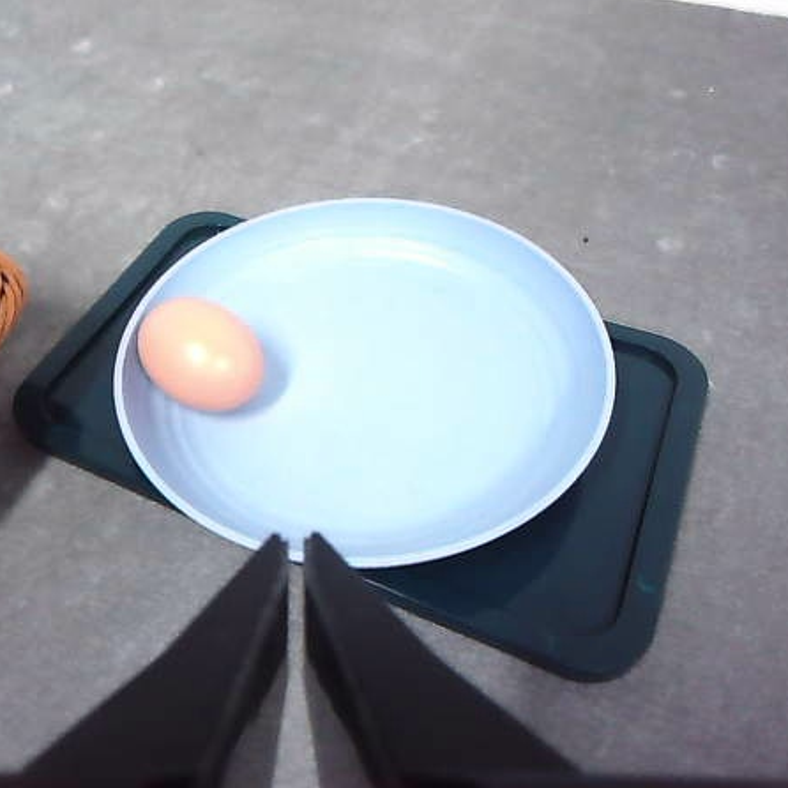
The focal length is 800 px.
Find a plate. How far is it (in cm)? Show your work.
Location: (437, 398)
Opposite edges: (113, 383), (613, 383)
Apparent span = 613 − 113 = 500 px
Physical span ≈ 19.3 cm
Distance = focal length × physical span ÷ apparent span = 800 × 19.3 ÷ 500 = 30.9 cm
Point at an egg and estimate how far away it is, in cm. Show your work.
Location: (197, 348)
Opposite edges: (148, 312), (253, 396)
Apparent span = √((253 − 148)² + (396 − 312)²) = 134 px
Physical span ≈ 5.5 cm
Distance = focal length × physical span ÷ apparent span = 800 × 5.5 ÷ 134 = 32.8 cm
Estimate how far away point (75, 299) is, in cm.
39.8
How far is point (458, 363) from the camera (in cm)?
34.4
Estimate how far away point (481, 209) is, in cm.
43.2
